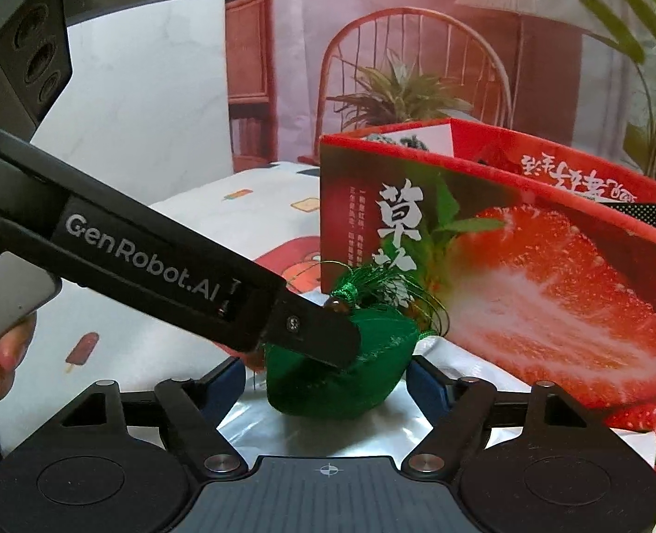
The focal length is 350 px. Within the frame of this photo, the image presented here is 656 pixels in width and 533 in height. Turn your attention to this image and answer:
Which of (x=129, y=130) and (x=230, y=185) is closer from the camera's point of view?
(x=230, y=185)

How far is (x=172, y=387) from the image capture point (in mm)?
85

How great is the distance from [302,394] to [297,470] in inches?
2.56

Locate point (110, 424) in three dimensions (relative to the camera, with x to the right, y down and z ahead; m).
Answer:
(-0.048, 0.035, 0.060)

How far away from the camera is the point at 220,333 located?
0.079m

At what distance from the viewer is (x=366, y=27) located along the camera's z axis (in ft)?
1.882

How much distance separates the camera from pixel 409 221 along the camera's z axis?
0.188m

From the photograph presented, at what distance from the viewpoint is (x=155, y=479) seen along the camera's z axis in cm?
4.6

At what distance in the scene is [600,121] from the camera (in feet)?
1.311

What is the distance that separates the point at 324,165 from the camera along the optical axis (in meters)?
0.213

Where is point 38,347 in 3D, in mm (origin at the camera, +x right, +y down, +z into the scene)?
(-239, 64, 205)

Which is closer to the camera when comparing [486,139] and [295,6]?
[486,139]

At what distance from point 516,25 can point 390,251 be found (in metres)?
0.528

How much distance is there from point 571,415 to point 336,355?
71 mm

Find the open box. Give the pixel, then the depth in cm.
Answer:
(550,281), 14.4 cm

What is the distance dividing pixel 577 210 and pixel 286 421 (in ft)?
0.571

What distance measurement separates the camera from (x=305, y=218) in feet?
1.357

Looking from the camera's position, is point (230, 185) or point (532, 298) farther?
point (230, 185)
